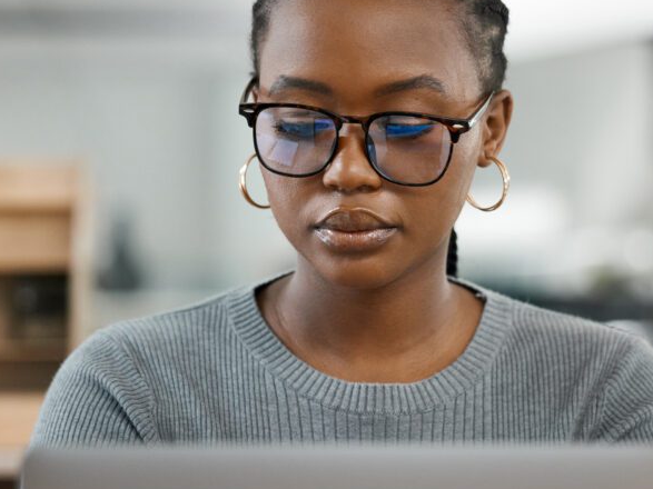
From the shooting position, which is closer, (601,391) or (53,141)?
(601,391)

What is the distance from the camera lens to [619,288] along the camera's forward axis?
3.41m

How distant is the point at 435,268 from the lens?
1.08 m

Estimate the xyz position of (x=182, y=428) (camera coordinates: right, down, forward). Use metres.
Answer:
(-0.12, 0.15, 1.03)

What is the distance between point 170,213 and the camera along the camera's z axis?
3.25 m

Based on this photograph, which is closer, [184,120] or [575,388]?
[575,388]

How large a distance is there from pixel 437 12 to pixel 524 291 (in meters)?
2.41

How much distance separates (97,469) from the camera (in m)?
0.61

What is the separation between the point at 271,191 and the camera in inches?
40.2

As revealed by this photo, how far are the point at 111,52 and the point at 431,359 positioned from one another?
2376 mm

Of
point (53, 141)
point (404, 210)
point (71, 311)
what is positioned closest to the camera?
point (404, 210)

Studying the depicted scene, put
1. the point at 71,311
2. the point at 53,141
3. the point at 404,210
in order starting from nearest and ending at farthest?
the point at 404,210, the point at 71,311, the point at 53,141

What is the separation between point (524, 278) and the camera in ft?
11.0

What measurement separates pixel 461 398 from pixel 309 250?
0.19m

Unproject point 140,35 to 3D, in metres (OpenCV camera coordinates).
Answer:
(-0.50, -0.56, 3.31)

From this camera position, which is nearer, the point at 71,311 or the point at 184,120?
the point at 71,311

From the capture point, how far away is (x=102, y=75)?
323 centimetres

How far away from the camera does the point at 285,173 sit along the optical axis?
3.25 ft

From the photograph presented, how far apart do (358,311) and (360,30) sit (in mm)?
243

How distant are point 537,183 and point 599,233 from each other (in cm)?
22

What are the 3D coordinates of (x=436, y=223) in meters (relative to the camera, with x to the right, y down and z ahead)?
(0.09, -0.02, 1.02)

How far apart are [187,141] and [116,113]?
20 cm

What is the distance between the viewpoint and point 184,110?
10.6 feet
